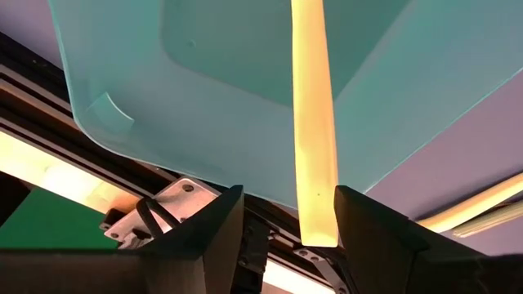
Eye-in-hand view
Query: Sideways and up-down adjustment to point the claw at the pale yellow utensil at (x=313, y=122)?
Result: 1.0 centimetres to the right, 2.8 centimetres up.
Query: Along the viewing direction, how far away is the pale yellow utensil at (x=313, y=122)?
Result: 11.0 centimetres.
